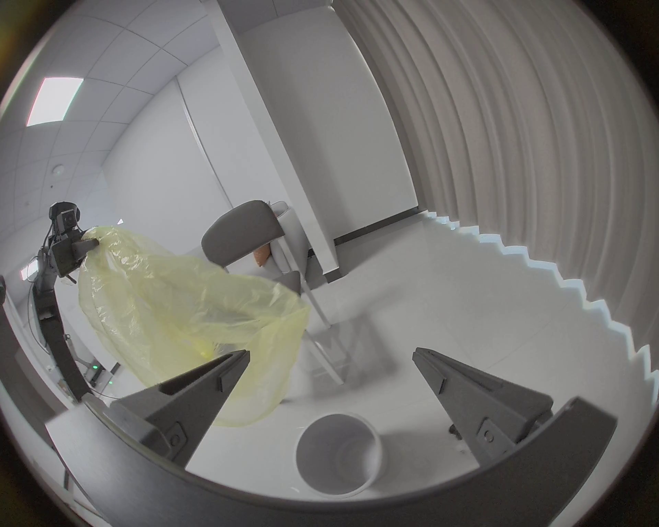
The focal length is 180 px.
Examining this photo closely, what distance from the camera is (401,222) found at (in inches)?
76.31

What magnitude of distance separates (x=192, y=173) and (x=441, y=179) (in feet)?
8.706

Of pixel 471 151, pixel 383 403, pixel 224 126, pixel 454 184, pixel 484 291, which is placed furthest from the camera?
pixel 224 126

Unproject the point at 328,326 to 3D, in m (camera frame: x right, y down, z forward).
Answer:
(-0.006, 0.362, 1.013)

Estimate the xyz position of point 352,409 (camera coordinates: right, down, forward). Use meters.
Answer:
(0.088, 0.559, 0.567)

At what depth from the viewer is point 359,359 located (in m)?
0.763

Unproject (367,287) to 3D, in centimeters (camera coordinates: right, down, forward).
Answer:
(26.3, 15.7, 121.4)

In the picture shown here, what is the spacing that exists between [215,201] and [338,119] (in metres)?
1.665

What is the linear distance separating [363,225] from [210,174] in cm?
189.7

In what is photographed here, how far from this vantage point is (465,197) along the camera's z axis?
43.80 inches

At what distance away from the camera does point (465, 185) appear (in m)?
1.063

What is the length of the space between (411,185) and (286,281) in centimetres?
184.9

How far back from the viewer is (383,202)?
191.2cm

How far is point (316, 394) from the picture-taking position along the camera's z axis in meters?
0.678

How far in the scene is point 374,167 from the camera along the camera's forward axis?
1.755 meters

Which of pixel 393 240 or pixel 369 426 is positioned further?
pixel 393 240

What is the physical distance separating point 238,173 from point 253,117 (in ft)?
3.124

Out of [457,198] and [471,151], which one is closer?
[471,151]

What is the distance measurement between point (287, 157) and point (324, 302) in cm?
103.1

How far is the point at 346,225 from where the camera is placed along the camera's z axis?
6.594ft

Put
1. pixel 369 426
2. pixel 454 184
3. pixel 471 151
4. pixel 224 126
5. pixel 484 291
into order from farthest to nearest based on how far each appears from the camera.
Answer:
1. pixel 224 126
2. pixel 454 184
3. pixel 471 151
4. pixel 484 291
5. pixel 369 426

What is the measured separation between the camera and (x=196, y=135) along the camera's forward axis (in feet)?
4.817

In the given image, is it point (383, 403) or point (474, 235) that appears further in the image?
point (474, 235)
